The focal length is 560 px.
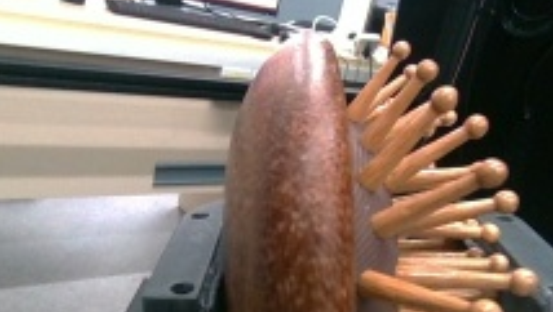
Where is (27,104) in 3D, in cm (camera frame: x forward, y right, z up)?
(121.4, -52.7, 10.7)

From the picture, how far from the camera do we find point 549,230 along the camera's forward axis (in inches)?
52.02

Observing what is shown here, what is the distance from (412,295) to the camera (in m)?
0.081

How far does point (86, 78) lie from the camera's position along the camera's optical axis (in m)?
0.936

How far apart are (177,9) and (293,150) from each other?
61.92 inches

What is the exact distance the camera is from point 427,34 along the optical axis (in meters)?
1.321

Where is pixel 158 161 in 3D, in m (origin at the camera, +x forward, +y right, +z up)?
(1.434, -0.296, -0.016)

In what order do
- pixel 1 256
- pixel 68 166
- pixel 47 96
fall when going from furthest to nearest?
pixel 1 256
pixel 68 166
pixel 47 96

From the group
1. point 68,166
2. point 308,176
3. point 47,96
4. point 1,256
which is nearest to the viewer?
point 308,176

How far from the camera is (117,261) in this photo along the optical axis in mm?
1686

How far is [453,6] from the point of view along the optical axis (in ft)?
4.289

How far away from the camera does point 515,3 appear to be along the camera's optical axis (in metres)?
1.334

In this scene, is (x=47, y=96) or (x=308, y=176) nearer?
(x=308, y=176)

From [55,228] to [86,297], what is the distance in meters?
0.389

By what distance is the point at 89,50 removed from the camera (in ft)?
3.905

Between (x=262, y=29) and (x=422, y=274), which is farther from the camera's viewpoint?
(x=262, y=29)

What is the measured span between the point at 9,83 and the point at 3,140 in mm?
404

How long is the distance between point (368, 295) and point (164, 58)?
1.231 metres

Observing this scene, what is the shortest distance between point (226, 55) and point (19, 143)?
50.1cm

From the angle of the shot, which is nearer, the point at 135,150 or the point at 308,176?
the point at 308,176

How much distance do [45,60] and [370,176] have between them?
0.912m

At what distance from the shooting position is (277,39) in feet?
5.184

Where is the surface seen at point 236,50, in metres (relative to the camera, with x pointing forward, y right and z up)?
(1.390, -0.095, 0.252)
